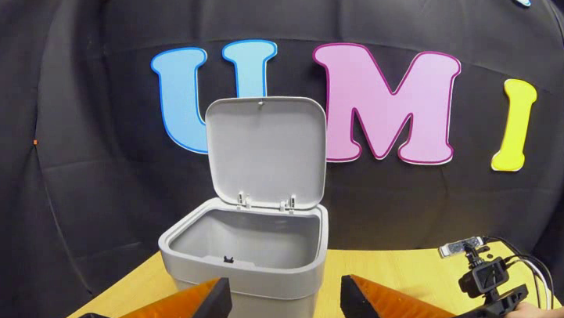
Q: The garbage bin located at [256, 281] — depth? Give it in inches.
A: 9.2
Q: Please verify whether the lens is less than 30 inches from pixel [312, 200].
A: Yes.
Q: Work out how far pixel [127, 228] is from the camera's viewpoint. Give it in inches.
A: 30.6
